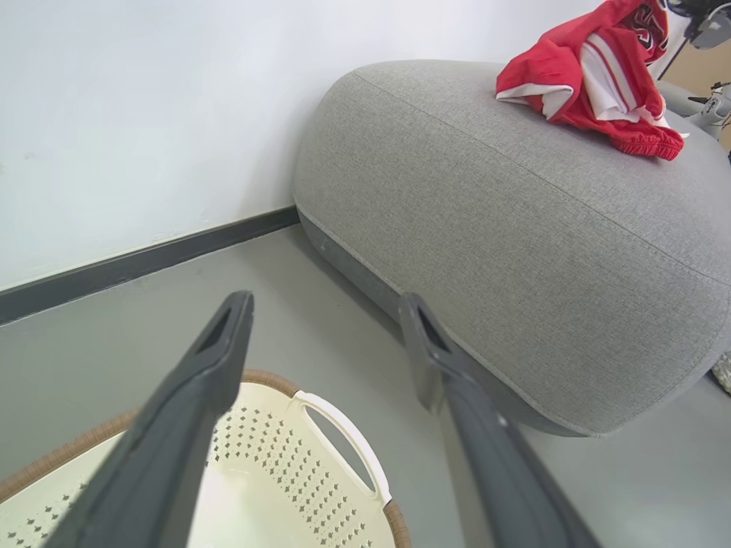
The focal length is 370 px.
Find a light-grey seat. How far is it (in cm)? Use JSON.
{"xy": [503, 251], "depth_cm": 39.2}
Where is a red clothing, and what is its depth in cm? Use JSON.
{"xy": [595, 84], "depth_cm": 39.1}
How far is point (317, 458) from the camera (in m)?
0.337
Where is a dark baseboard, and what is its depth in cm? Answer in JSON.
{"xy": [62, 285], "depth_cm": 46.7}
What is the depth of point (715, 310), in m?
0.315
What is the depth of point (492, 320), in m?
0.427
